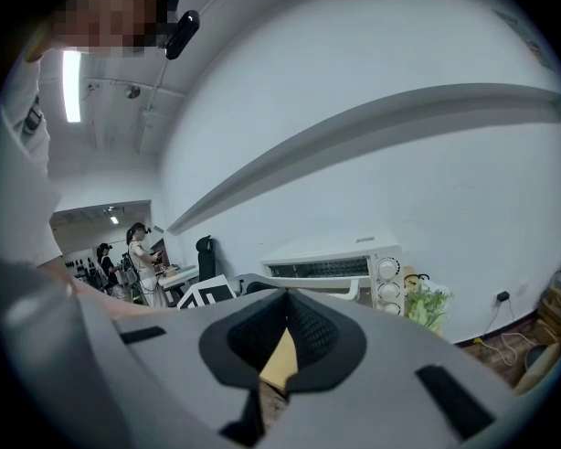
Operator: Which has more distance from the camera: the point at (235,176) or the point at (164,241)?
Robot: The point at (164,241).
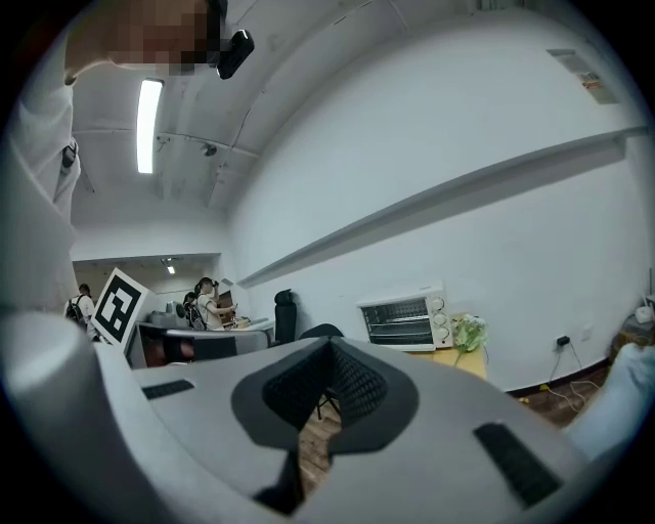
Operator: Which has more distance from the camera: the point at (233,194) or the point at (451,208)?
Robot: The point at (233,194).
